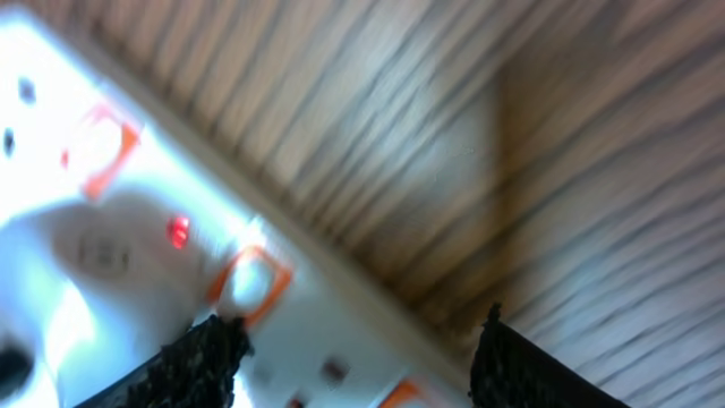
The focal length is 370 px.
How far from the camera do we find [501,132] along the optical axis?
0.09 m

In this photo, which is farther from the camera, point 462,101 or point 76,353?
point 462,101

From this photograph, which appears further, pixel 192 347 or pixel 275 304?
pixel 275 304

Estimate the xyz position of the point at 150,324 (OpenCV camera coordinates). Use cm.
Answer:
(-4.2, 2.5, 7.3)

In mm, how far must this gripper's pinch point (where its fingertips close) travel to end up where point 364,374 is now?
10

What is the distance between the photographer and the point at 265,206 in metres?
0.10

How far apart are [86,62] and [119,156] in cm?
3.0

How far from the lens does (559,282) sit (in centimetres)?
9.9

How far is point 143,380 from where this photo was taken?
0.198ft

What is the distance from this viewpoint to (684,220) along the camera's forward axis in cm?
8.7

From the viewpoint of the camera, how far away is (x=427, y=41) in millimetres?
92

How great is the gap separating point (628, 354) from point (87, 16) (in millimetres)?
189

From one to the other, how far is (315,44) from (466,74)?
0.133ft

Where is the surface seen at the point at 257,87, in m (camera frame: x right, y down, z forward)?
(-0.030, -0.033, 0.107)

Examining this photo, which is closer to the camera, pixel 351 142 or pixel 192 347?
pixel 192 347

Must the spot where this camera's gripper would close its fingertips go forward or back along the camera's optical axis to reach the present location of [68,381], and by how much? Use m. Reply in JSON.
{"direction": "back", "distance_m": 0.026}

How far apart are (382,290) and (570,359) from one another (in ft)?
0.18

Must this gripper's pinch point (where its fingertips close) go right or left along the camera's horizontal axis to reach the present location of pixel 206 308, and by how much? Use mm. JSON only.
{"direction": "left", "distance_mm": 40}

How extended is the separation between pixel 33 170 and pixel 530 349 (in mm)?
136

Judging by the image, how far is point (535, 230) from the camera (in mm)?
97

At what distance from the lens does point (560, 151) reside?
9.0 centimetres

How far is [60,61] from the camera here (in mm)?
98

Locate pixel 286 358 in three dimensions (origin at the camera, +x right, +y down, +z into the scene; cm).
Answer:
(-2.0, 4.2, 9.8)

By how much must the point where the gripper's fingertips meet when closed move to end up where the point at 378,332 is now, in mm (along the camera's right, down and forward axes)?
(5, -1, 1)

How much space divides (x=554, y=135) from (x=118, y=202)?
112mm
